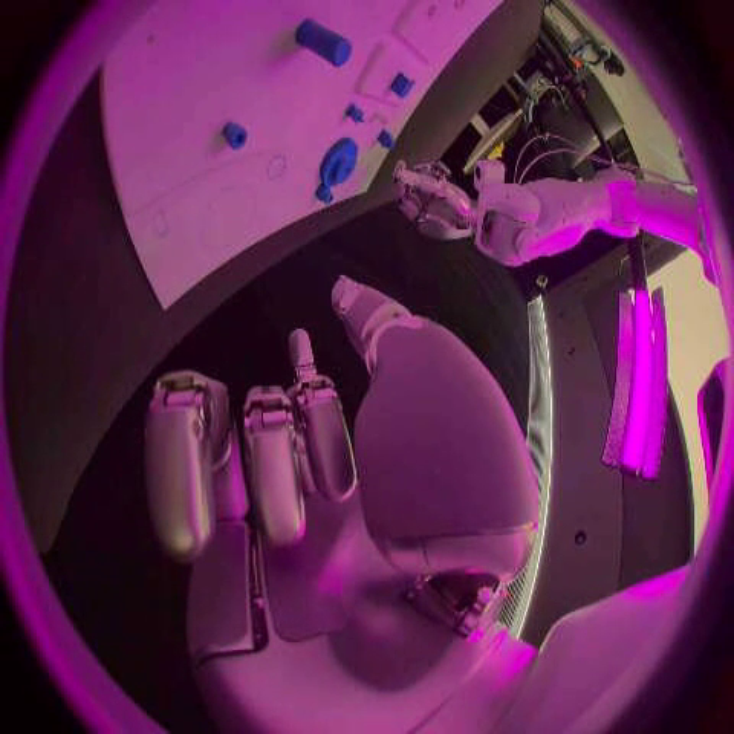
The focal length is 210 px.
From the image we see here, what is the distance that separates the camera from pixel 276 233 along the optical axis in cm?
26.9

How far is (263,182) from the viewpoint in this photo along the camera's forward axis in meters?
0.164

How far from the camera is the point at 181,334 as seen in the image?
0.709ft

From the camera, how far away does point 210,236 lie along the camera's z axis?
155 mm

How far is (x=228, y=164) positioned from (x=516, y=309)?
237.0 centimetres

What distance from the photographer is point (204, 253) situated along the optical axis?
163mm

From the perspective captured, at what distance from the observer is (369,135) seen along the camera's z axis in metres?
0.224

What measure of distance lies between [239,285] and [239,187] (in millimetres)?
159

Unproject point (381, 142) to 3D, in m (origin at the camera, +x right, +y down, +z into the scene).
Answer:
(0.030, -0.276, 0.245)

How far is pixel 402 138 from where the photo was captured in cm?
29.6

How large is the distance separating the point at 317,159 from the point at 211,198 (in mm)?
134

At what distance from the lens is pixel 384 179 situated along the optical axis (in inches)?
15.87

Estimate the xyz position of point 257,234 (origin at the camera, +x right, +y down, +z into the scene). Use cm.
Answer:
(-13.1, -13.4, 22.0)

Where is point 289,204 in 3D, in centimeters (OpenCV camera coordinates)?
(-9.4, -17.0, 22.7)

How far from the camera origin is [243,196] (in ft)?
0.515
